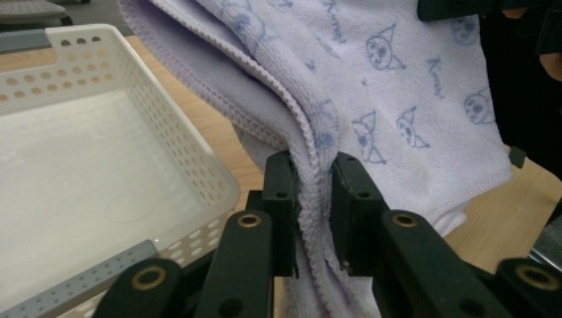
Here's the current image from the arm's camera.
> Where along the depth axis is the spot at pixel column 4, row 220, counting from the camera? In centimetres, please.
24.2 centimetres
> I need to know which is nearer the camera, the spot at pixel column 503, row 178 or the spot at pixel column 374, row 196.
the spot at pixel column 374, row 196
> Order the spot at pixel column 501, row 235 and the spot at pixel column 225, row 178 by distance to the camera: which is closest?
the spot at pixel column 225, row 178
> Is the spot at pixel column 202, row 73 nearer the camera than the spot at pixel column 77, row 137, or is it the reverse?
the spot at pixel column 202, row 73
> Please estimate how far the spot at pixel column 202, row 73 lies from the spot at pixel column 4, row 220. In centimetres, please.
26.5 centimetres
